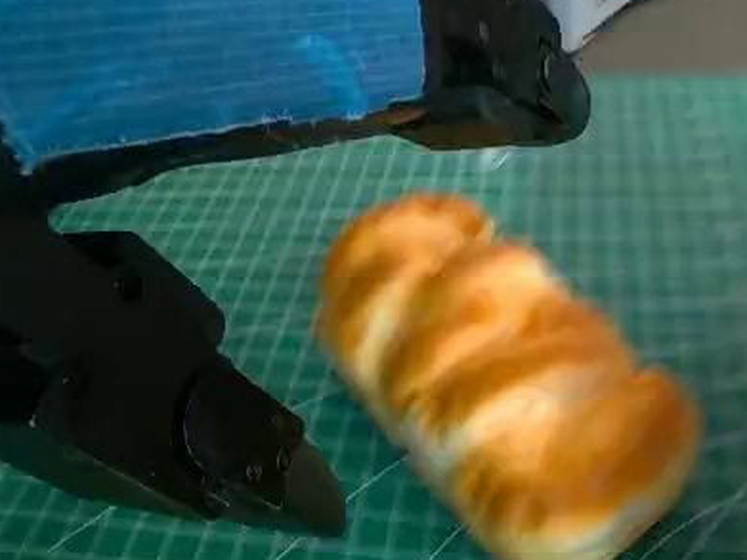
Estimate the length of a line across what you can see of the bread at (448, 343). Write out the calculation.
Real span ≈ 10.3 cm
Endpoints: (334, 239), (651, 527)
Apparent span = √((651 − 334)² + (527 − 239)²) = 428 px
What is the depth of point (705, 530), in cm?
18.4
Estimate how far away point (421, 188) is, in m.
0.29
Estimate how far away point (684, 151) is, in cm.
29.7
